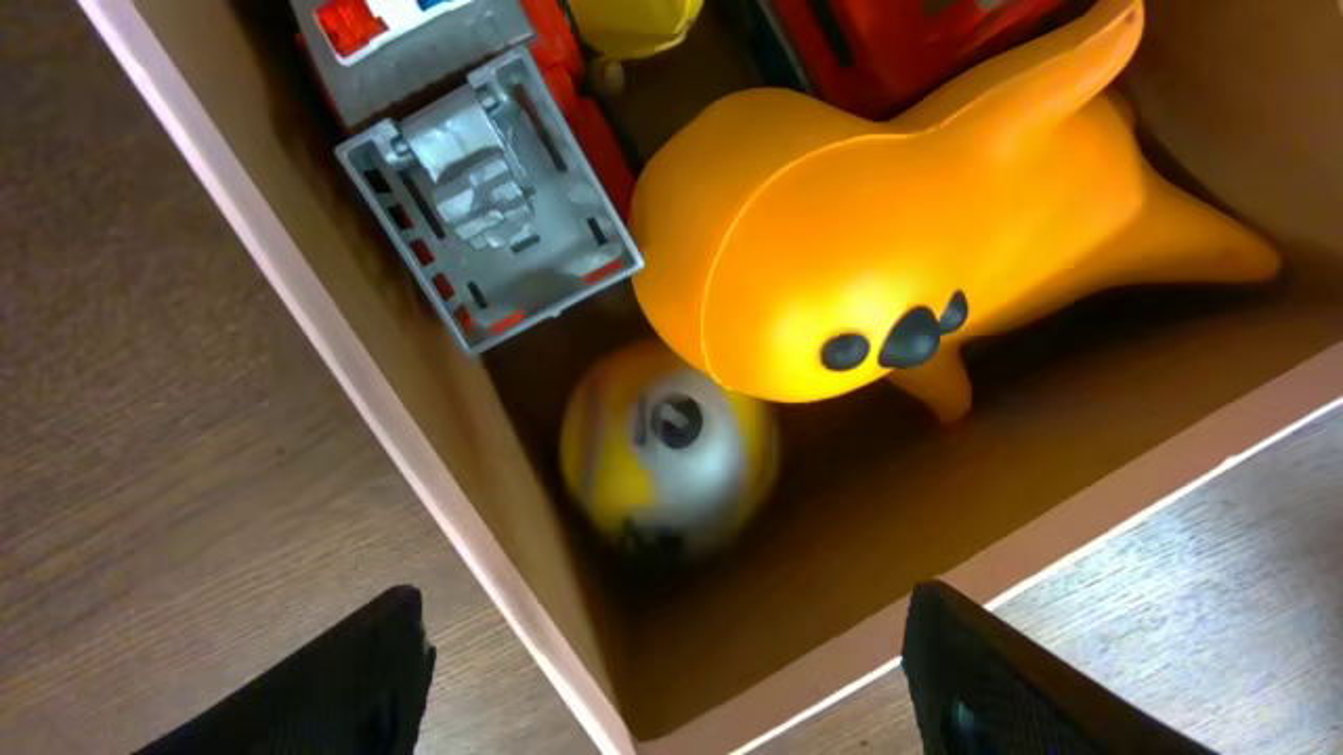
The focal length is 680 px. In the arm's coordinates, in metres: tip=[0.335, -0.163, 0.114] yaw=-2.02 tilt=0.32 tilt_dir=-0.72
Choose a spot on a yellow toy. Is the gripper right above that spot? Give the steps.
Yellow toy: pixel (668, 447)
Where the gripper would land: (644, 475)
Gap right in the image ≈ 0.007 m
Gap up in the image ≈ 0.007 m
Image right, in the arm's axes = (cos(yaw), sin(yaw)) = (cos(-2.02), sin(-2.02)) = (-0.434, -0.901)
Image up, in the arm's axes = (-sin(yaw), cos(yaw)) = (0.901, -0.434)
Move = gap right × image right + gap up × image up = 0.007 × (-0.434, -0.901) + 0.007 × (0.901, -0.434) = (0.003, -0.009) m
New position = tip + move = (0.335, -0.163) + (0.003, -0.009) = (0.338, -0.172) m
Length of the move = √(0.003² + (-0.009)²) = 0.009 m
Lined up (within 0.02 m)? 0.009 < 0.02, so yes
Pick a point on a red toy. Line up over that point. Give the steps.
Red toy: pixel (884, 49)
Where the gripper would land: (644, 475)
Gap right in the image ≈ 0.055 m
Gap up in the image ≈ 0.099 m
Image right, in the arm's axes = (cos(yaw), sin(yaw)) = (cos(-2.02), sin(-2.02)) = (-0.434, -0.901)
Image up, in the arm's axes = (-sin(yaw), cos(yaw)) = (0.901, -0.434)
Move = gap right × image right + gap up × image up = 0.055 × (-0.434, -0.901) + 0.099 × (0.901, -0.434) = (0.065, -0.093) m
New position = tip + move = (0.335, -0.163) + (0.065, -0.093) = (0.400, -0.256) m
Length of the move = √(0.065² + (-0.093)²) = 0.113 m
Lined up to begin with (within 0.02 m)? 0.113 ≥ 0.02, so no
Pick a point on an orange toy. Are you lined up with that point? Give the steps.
Orange toy: pixel (855, 242)
Where the gripper would land: (644, 475)
Gap right in the image ≈ 0.036 m
Gap up in the image ≈ 0.054 m
Image right, in the arm's axes = (cos(yaw), sin(yaw)) = (cos(-2.02), sin(-2.02)) = (-0.434, -0.901)
Image up, in the arm's axes = (-sin(yaw), cos(yaw)) = (0.901, -0.434)
Move = gap right × image right + gap up × image up = 0.036 × (-0.434, -0.901) + 0.054 × (0.901, -0.434) = (0.033, -0.056) m
New position = tip + move = (0.335, -0.163) + (0.033, -0.056) = (0.368, -0.219) m
Length of the move = √(0.033² + (-0.056)²) = 0.065 m
Lined up (within 0.02 m)? 0.065 ≥ 0.02, so no
